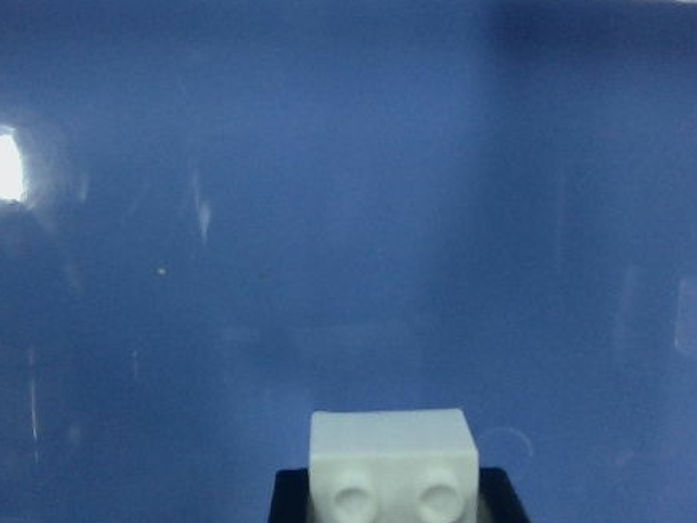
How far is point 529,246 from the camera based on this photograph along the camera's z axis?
0.567 ft

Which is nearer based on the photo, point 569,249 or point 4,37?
point 4,37

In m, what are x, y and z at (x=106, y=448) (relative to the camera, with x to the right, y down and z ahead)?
(-0.057, 0.044, 0.173)

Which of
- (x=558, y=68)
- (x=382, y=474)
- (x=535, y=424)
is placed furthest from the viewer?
(x=535, y=424)

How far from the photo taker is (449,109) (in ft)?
0.53

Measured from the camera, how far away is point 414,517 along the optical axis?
143 mm

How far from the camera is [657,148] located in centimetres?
17.1

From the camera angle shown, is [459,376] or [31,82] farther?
[459,376]

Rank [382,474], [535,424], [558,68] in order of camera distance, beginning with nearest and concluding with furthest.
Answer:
1. [382,474]
2. [558,68]
3. [535,424]

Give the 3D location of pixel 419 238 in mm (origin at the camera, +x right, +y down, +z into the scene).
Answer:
(16, -5, 169)

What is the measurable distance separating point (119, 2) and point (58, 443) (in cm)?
10.0

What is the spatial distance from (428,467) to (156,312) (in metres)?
0.07

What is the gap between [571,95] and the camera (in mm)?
165

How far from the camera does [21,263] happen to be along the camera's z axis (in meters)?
0.16

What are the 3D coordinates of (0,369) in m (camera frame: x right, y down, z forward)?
(-0.078, 0.024, 0.166)

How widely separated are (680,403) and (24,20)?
0.17 m

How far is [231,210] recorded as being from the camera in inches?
6.41

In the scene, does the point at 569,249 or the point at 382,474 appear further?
the point at 569,249

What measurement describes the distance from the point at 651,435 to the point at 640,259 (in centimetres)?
4.6

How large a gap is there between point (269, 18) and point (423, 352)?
83 millimetres

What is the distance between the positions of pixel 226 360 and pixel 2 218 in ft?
0.19

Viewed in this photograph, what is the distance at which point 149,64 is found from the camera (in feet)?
0.50

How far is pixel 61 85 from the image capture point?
152mm
